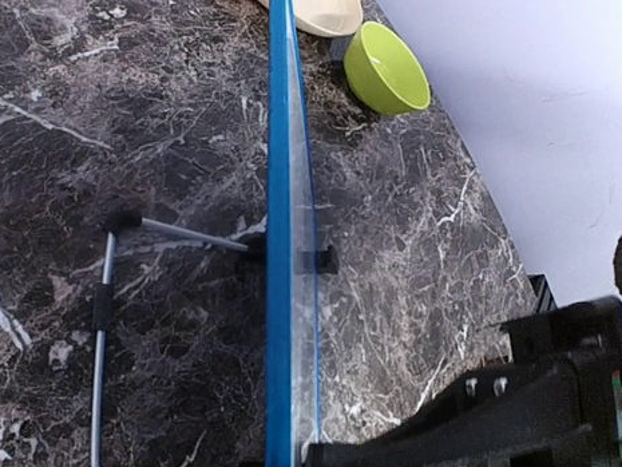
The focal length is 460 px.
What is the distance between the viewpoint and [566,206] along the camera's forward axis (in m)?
0.666

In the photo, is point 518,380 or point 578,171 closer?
point 518,380

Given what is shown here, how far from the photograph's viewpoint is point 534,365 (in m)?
0.128

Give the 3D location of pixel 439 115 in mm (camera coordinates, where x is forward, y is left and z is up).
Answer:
(633, -186, 170)

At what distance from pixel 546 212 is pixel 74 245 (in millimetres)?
694

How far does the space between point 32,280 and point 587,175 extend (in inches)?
28.50

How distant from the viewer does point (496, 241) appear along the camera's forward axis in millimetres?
628

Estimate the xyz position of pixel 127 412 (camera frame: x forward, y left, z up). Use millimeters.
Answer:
(226, 100, -99)

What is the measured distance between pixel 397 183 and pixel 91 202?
325 millimetres

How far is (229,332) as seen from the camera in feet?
0.948

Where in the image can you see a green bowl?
(387, 67)

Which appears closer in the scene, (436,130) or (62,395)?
(62,395)

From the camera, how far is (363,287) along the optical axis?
1.288 ft

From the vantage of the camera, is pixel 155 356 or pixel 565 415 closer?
pixel 565 415

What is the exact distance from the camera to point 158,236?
0.275 m

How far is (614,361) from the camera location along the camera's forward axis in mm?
120

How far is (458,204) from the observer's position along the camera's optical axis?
574mm

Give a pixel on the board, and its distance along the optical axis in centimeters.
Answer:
[280,270], 10.5 centimeters

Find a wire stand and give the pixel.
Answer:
[103,337]

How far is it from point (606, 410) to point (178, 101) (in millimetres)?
318
